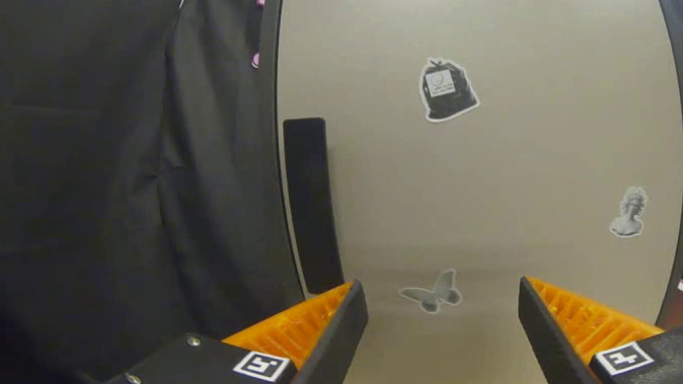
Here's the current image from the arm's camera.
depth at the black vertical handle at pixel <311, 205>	25 centimetres
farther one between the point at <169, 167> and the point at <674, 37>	the point at <169, 167>
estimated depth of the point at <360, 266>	26 centimetres
